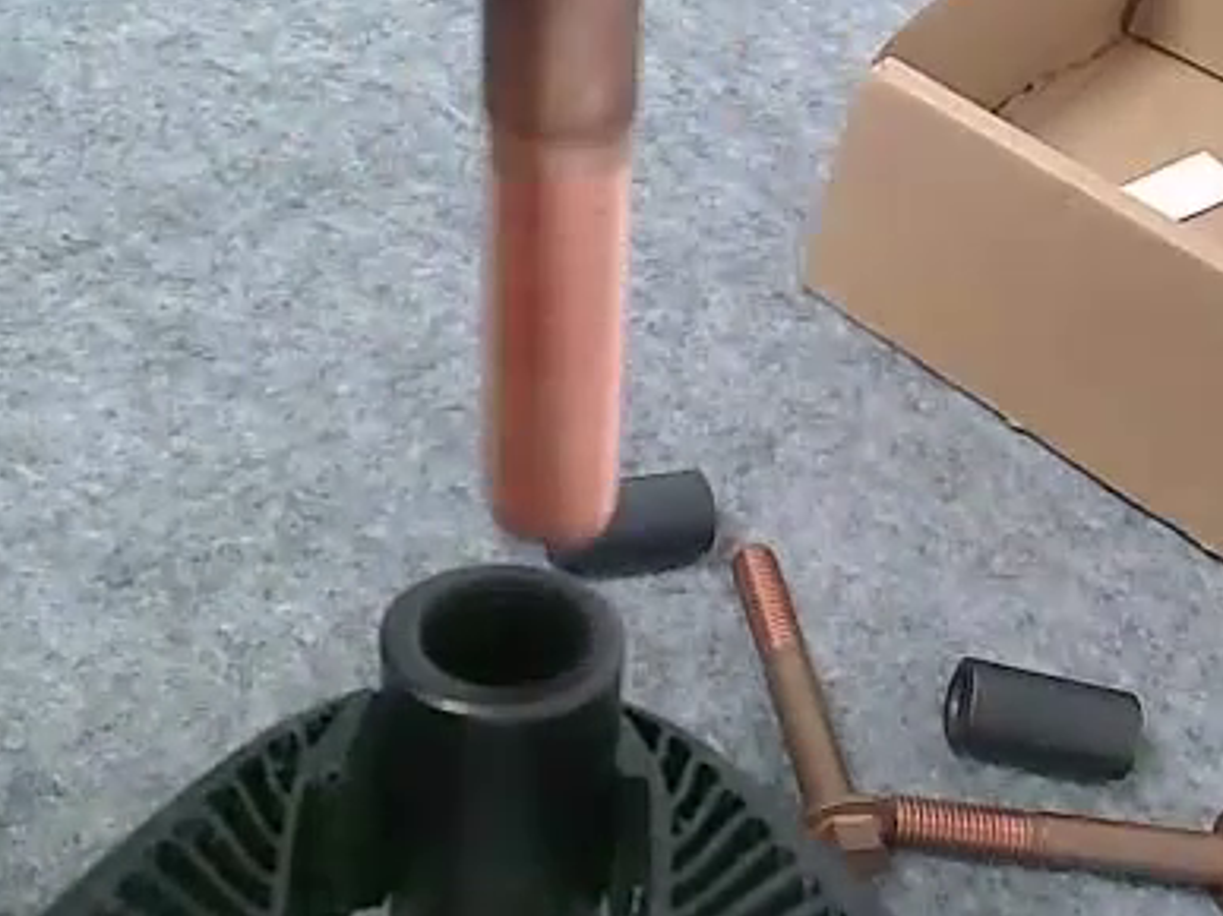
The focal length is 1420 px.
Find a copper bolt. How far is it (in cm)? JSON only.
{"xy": [801, 709], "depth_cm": 27.8}
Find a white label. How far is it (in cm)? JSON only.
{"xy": [1192, 184], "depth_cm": 40.8}
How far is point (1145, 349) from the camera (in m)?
0.307
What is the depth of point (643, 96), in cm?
40.7
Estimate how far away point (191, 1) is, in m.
0.411
